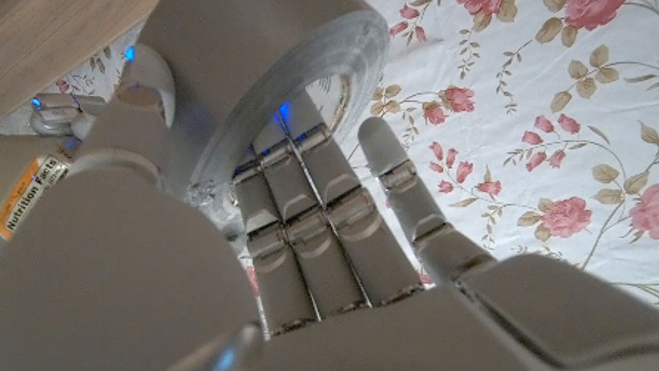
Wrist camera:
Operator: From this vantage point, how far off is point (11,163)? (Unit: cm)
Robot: I'd estimate 15.4 cm.
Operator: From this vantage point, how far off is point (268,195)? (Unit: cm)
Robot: I'd estimate 11.7 cm.
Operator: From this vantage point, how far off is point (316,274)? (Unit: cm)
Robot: I'd estimate 10.0 cm.
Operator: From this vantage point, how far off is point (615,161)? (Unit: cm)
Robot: I'd estimate 38.5 cm.
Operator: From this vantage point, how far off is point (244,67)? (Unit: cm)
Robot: I'd estimate 10.6 cm.
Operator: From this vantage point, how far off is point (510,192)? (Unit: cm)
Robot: I'd estimate 40.8 cm.
